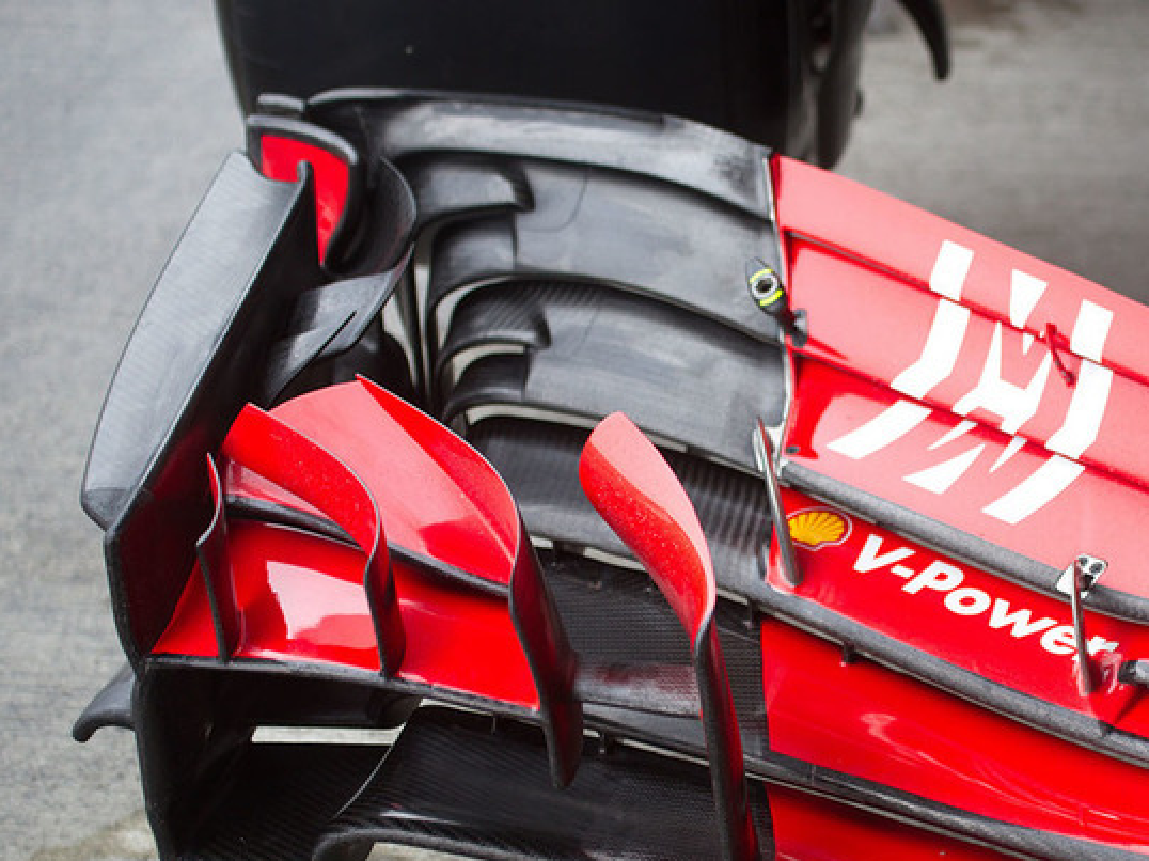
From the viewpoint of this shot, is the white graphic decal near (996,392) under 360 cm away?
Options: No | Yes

Yes

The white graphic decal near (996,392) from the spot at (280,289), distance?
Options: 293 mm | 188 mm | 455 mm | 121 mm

455 mm

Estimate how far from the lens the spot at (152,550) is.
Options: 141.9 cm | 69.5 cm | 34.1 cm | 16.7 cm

141.9 cm

